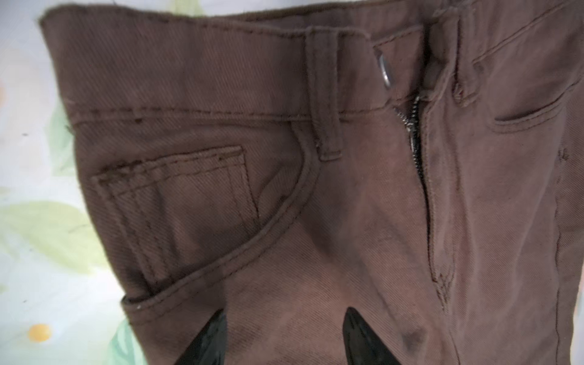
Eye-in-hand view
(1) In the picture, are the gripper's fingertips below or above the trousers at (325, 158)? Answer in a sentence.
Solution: The gripper's fingertips appear below the trousers at (325, 158) in the picture.
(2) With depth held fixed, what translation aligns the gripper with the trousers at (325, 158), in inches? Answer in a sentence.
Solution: The end effector points straight at the trousers after shifting 1 in right and 2 in up.
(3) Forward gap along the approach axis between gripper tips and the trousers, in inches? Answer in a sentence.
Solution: Along where the gripper points, the separation between its tips and the trousers is 2 in.
